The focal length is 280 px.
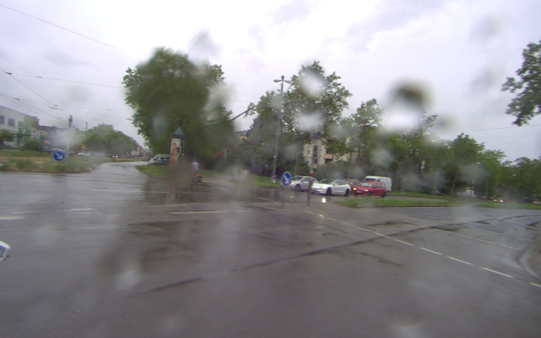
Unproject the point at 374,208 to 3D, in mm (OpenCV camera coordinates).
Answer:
(5856, 1769, 15806)

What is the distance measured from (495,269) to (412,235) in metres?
2.96

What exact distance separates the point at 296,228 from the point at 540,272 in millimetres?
5497

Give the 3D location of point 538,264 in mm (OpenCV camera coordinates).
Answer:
(6556, 2092, 6839)

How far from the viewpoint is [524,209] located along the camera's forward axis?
4576 centimetres

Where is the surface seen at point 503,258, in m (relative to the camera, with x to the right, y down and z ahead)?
(5.92, 2.00, 7.09)

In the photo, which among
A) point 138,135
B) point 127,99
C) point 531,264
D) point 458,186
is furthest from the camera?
point 458,186

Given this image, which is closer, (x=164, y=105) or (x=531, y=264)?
(x=531, y=264)

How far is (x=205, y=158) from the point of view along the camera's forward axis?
222 feet

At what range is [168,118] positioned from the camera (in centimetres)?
3301

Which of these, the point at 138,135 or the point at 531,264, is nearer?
the point at 531,264

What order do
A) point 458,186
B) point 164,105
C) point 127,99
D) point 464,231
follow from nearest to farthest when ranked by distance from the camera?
1. point 464,231
2. point 164,105
3. point 127,99
4. point 458,186

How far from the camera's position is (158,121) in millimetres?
39301

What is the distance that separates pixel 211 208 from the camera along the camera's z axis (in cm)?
913

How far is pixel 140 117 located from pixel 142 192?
30.0m

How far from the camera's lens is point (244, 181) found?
28671 mm

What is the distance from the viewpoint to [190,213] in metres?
7.82

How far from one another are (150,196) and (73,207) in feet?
12.0

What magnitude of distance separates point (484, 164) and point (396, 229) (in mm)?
71979

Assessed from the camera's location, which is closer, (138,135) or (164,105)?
(164,105)

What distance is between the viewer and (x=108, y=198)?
8.77 m

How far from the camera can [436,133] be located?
51597mm

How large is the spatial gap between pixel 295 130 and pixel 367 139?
10.0m
